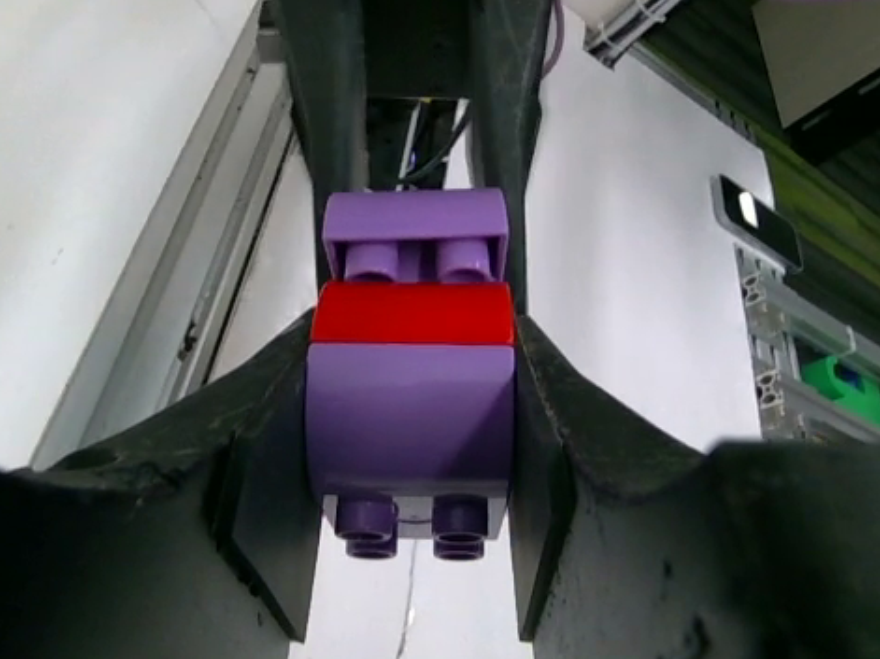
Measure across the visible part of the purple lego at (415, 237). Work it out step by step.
Actual size ~ 3.2 cm
Edges: (324, 240), (507, 235)
Apparent size = sqrt((507 - 324)**2 + (240 - 235)**2) = 183 px
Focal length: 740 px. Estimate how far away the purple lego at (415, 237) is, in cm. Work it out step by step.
Distance from the camera = focal length * actual size / apparent size = 740 * 3.2 / 183 = 12.9 cm
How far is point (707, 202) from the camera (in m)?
0.851
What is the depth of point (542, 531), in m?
0.072
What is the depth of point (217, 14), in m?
0.549
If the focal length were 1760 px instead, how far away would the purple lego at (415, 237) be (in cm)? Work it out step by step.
Distance from the camera = focal length * actual size / apparent size = 1760 * 3.2 / 183 = 30.8 cm
